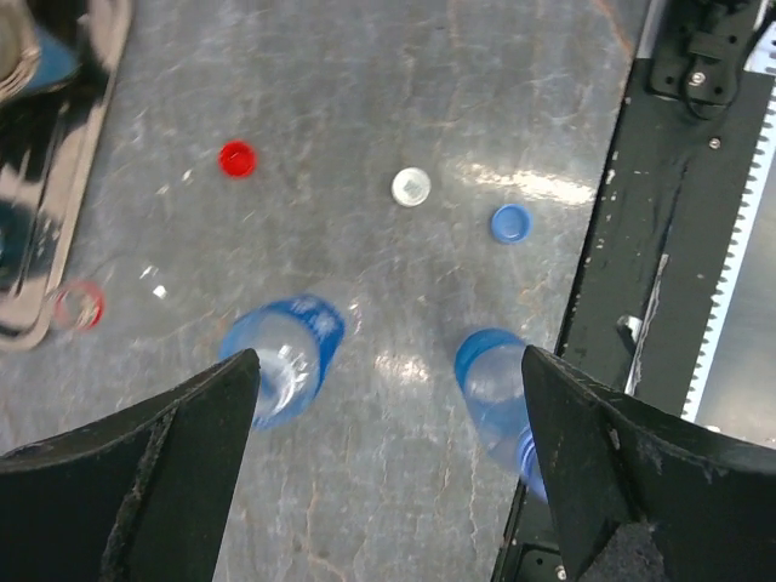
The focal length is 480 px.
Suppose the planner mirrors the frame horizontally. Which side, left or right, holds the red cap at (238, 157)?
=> Right
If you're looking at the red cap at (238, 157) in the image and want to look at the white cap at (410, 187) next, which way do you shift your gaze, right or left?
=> Right
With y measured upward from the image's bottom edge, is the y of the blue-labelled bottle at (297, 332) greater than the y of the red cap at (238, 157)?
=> No
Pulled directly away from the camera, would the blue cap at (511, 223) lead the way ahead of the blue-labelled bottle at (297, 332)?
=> Yes
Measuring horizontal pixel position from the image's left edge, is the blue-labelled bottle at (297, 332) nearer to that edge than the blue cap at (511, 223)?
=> Yes
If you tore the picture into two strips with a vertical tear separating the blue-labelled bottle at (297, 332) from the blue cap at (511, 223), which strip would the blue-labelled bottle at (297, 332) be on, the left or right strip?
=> Left
